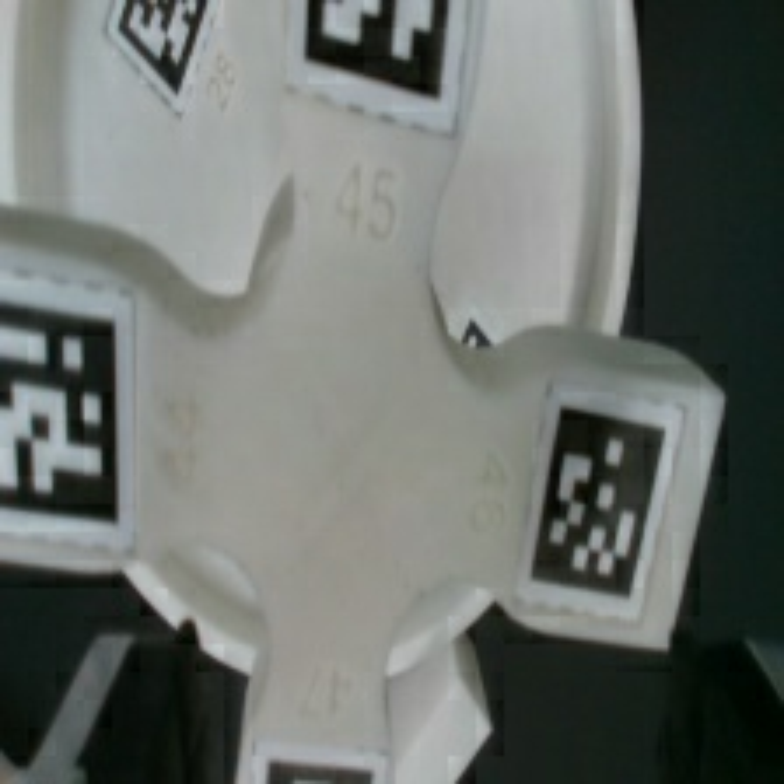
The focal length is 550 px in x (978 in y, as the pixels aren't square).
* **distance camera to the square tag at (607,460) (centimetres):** 10
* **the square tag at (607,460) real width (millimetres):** 23
